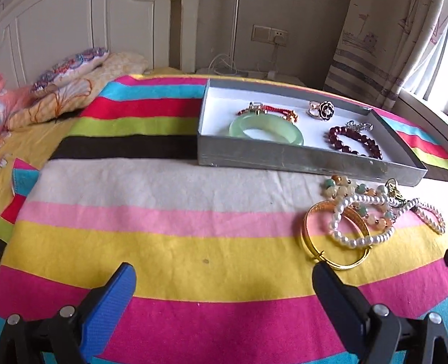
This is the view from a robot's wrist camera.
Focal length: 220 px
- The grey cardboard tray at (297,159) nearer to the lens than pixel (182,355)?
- No.
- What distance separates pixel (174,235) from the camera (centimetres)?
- ~15 cm.
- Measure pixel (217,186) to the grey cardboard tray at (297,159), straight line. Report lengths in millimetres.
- ~78 mm.
